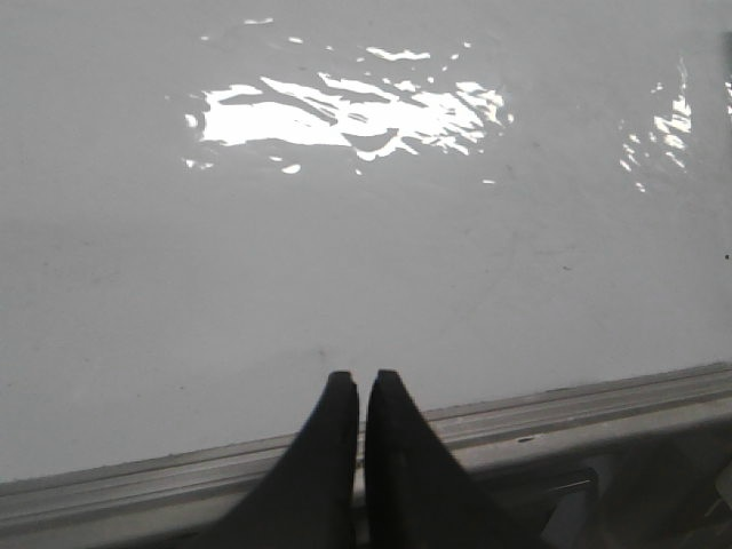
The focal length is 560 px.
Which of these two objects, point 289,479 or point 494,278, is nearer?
point 289,479

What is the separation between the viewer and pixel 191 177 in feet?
0.62

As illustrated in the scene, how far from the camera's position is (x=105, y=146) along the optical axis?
0.610ft

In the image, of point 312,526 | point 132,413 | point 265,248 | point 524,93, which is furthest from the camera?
point 524,93

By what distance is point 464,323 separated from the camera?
197mm

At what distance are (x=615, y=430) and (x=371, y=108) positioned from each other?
0.457ft

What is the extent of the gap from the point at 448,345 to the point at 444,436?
0.03m

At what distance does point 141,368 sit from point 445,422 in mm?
95

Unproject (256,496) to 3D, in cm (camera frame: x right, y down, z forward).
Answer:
(-1.4, 3.1, 7.1)

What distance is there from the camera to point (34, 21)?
19.0 cm

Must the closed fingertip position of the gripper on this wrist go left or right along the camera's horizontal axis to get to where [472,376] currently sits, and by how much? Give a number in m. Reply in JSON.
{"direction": "right", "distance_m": 0.036}

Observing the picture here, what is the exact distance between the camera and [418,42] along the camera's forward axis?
0.22m

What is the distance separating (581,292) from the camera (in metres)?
0.21

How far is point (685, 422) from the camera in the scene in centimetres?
19.4

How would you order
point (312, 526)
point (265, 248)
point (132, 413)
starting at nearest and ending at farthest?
point (312, 526)
point (132, 413)
point (265, 248)

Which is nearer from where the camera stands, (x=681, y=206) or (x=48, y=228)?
(x=48, y=228)

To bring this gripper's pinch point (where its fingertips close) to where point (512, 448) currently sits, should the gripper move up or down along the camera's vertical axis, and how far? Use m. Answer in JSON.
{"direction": "down", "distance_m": 0.028}

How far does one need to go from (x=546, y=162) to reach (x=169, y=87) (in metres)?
0.14

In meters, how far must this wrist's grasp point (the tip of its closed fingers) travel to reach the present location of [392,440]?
0.03

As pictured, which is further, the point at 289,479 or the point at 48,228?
the point at 48,228

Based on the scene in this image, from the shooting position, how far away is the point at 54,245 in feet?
0.58

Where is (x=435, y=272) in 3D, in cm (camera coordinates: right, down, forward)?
(2.4, 0.8, 19.9)

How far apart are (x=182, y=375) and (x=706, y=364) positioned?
185 mm

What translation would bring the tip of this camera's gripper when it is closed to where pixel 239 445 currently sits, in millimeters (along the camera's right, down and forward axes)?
(-37, 23, 49)

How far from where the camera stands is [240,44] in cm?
20.3

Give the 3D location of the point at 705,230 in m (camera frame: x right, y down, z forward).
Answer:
(0.135, -0.008, 0.227)

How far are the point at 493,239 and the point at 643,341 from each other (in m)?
0.07
